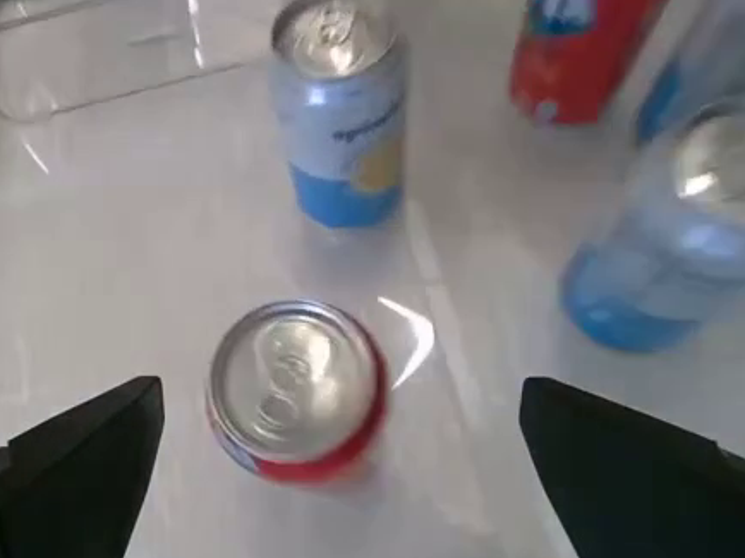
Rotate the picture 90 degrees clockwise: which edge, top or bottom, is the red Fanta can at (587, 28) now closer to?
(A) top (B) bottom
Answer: B
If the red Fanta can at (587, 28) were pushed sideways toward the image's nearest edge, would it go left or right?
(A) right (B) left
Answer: A
